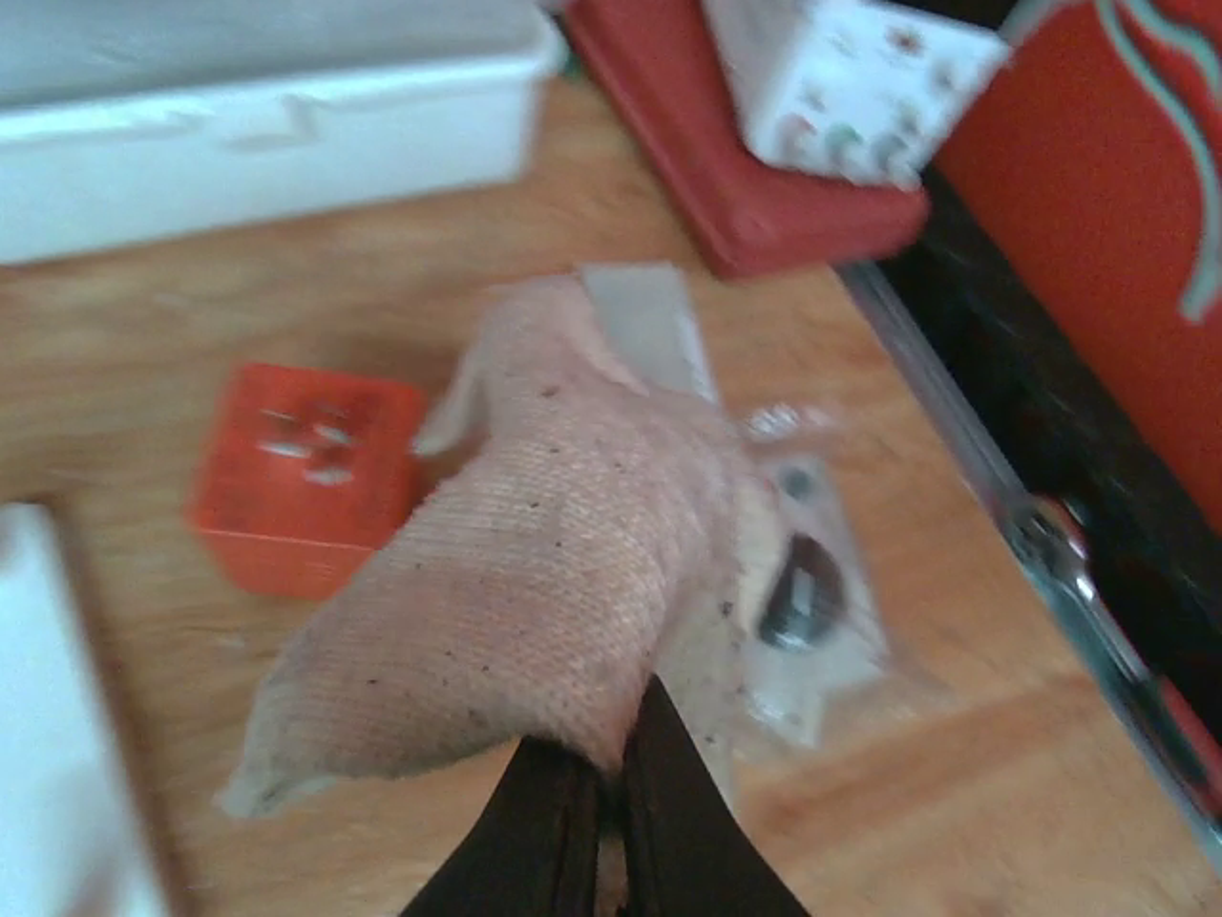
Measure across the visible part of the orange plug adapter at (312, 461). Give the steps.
Actual size ~ 7.9 cm
Opposite edges: (292, 596), (327, 371)
Apparent size = sqrt((327 - 292)**2 + (596 - 371)**2) = 228 px
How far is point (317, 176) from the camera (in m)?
0.327
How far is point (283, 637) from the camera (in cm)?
25.9
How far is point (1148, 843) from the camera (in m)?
0.272
